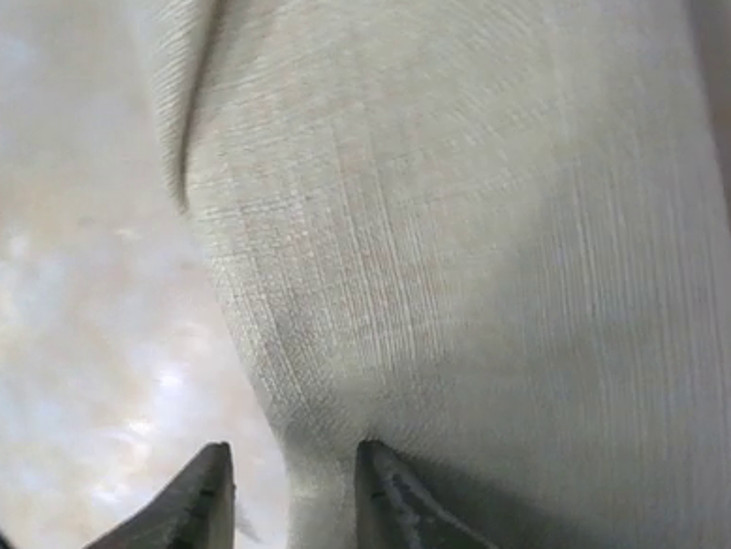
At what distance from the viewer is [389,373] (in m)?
0.141

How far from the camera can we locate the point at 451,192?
0.424ft

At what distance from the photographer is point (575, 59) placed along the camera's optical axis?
115 millimetres

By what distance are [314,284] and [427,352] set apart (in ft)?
0.078

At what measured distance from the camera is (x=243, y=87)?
143 millimetres

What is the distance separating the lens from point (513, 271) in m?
0.126

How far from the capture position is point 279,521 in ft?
0.556

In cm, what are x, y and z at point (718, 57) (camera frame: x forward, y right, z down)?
(11.2, 4.6, -2.8)

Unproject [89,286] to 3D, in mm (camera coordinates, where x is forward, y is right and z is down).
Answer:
(183, -63, 3)

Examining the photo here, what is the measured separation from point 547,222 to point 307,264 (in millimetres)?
44

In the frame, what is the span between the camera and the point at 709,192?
0.111m

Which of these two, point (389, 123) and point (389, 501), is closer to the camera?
point (389, 501)

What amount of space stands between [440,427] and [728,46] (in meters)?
0.071

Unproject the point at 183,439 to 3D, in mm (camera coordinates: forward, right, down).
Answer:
(179, -41, 37)

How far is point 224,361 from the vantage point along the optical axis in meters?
0.167

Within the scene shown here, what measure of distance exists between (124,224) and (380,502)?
0.297ft

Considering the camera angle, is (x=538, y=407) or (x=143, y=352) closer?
(x=538, y=407)

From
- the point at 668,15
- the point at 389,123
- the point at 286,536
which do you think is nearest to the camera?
the point at 668,15

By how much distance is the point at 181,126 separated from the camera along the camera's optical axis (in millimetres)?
151

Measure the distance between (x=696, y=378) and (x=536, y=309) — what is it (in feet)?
0.080

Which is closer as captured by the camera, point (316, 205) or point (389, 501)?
point (389, 501)

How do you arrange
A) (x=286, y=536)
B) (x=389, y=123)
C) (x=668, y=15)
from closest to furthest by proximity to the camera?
(x=668, y=15)
(x=389, y=123)
(x=286, y=536)
